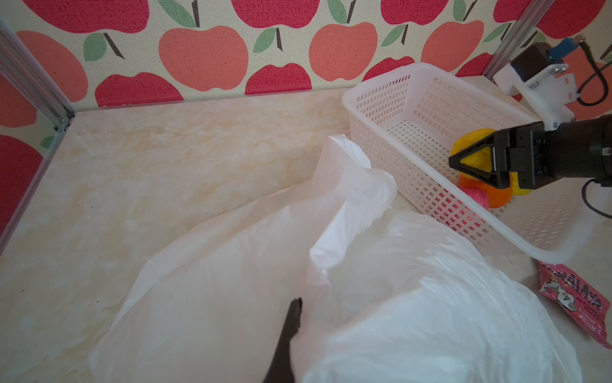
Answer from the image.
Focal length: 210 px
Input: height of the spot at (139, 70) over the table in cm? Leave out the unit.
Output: 5.6
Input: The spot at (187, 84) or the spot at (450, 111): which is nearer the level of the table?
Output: spot at (187, 84)
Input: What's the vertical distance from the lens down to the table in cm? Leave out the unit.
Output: 31.6
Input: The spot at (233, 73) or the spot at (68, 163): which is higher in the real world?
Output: spot at (233, 73)
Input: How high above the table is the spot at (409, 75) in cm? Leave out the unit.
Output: 9.5
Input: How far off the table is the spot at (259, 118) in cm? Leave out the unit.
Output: 0.0
